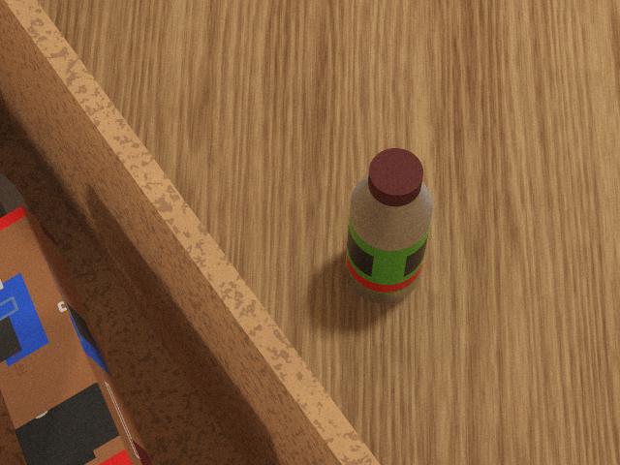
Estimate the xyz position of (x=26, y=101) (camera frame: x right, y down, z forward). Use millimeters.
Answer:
(-164, -76, 816)

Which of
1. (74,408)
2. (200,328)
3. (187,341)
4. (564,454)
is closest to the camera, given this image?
(74,408)

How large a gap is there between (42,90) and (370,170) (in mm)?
183

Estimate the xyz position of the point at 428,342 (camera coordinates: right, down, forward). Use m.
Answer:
(0.073, 0.067, 0.866)

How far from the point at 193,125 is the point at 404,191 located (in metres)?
0.213

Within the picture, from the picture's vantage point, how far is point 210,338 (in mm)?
710

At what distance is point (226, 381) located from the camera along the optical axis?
0.736m

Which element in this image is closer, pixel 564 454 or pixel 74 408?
pixel 74 408

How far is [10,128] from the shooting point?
3.014 feet

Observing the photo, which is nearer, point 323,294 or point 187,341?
point 187,341

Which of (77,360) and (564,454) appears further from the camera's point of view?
(564,454)

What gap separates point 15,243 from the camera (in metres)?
0.735

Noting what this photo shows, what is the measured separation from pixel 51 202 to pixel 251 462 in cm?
22.3

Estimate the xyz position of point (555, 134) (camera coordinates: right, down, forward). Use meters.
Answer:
(0.163, -0.065, 0.935)

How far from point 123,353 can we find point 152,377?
2.4 cm

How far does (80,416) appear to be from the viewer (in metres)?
0.675

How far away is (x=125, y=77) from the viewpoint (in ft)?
3.120

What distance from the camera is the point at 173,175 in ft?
3.009

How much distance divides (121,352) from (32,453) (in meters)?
0.188

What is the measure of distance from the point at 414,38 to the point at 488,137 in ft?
0.300

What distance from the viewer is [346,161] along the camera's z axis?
92.4 cm

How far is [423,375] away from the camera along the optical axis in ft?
2.809

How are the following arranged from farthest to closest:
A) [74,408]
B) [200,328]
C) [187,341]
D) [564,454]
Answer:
1. [564,454]
2. [187,341]
3. [200,328]
4. [74,408]
